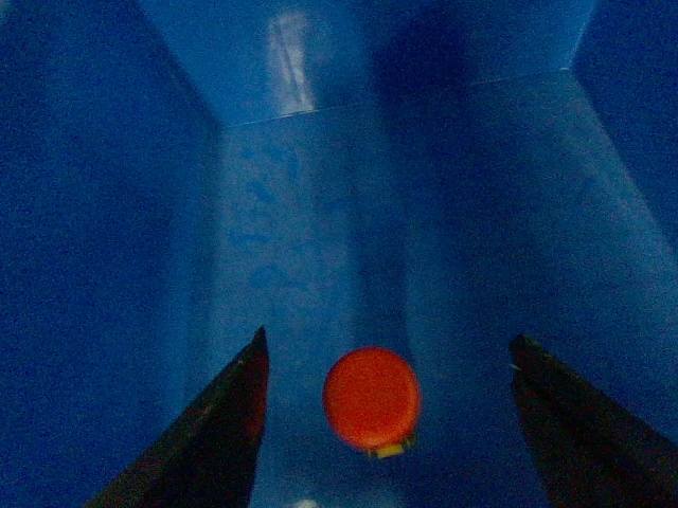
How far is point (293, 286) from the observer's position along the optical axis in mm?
283

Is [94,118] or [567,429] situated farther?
[94,118]

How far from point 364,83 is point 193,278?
20.0 cm

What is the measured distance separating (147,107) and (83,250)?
0.381 feet

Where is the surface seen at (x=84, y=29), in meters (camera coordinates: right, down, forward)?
(-0.138, -0.121, 0.220)

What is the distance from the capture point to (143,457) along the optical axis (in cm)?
6.7

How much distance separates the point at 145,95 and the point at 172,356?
0.538 ft

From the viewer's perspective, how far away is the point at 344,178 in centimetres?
31.8

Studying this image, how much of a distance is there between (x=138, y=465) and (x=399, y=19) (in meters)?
0.315

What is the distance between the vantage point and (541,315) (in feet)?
0.838

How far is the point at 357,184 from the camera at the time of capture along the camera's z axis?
0.314 meters

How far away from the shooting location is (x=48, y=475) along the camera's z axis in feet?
0.525

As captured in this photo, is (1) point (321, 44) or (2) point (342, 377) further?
(1) point (321, 44)

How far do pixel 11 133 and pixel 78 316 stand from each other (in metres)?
0.080

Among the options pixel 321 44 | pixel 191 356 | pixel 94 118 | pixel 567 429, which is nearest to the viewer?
pixel 567 429

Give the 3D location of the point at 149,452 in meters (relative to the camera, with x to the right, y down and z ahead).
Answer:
(-0.032, 0.031, 0.068)

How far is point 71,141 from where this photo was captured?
0.660ft

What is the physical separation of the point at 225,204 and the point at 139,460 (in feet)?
0.889

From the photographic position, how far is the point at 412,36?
309mm

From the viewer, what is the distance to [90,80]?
0.720 feet

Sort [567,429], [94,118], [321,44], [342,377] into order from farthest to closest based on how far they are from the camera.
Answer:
[321,44] > [94,118] > [342,377] > [567,429]

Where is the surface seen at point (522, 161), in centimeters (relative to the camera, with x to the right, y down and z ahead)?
(12.4, -7.3, 30.5)

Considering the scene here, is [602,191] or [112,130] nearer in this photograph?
[112,130]
